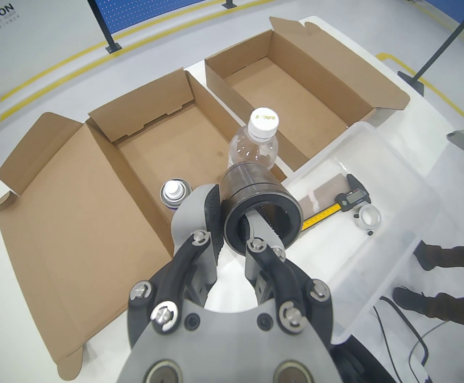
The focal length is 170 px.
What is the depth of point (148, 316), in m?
0.065
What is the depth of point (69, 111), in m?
1.392
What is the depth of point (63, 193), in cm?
28.8
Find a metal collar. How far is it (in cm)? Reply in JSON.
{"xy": [369, 218], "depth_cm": 34.0}
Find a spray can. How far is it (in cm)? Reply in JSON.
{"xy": [175, 192], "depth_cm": 22.1}
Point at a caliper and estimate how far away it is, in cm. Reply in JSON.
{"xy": [348, 201], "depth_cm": 33.2}
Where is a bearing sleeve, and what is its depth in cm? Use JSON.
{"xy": [253, 181], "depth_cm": 12.6}
